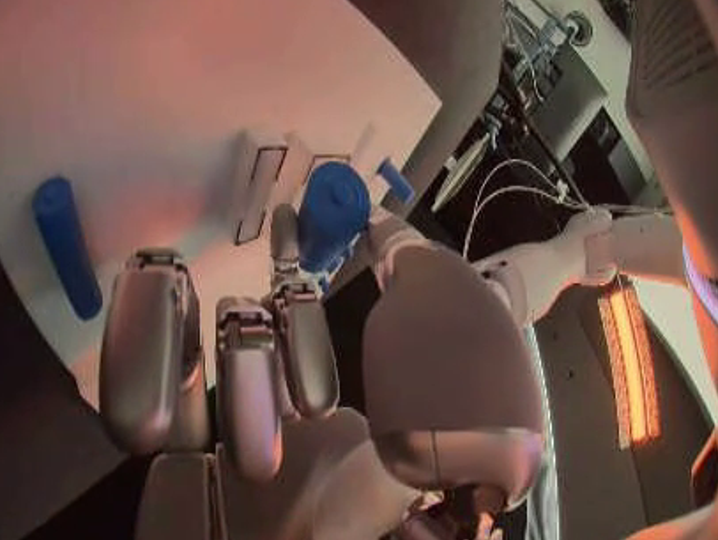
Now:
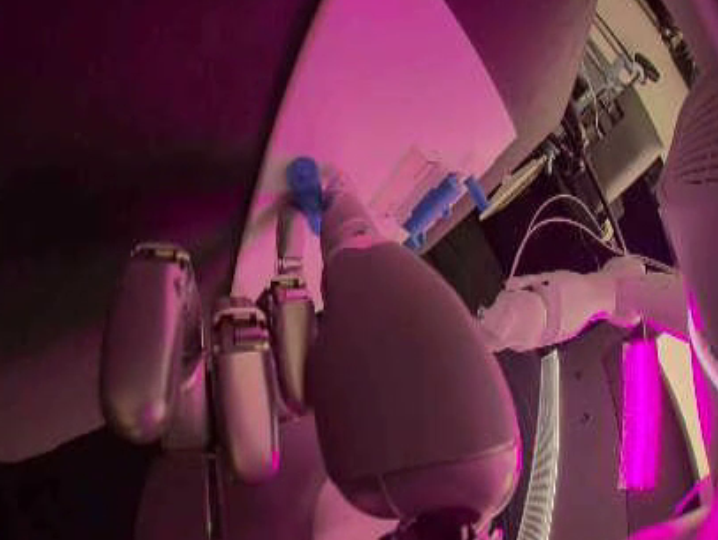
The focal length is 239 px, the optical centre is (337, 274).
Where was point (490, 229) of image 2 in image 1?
[445, 218]
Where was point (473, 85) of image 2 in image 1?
[315, 20]
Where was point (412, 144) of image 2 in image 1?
[236, 135]
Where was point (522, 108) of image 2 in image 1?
[438, 65]
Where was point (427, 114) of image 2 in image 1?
[234, 82]
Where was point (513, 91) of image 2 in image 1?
[411, 34]
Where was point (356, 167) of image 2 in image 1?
[141, 198]
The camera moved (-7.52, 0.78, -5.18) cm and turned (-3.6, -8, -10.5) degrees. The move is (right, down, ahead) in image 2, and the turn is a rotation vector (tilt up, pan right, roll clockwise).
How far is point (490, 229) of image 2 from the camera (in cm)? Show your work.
Same point in image 1: (445, 218)
Lens distortion: too large to triangulate
Estimated depth ≈ 264.3 cm
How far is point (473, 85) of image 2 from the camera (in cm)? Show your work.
Same point in image 1: (315, 20)
Lens distortion: too large to triangulate
Estimated depth ≈ 13.1 cm
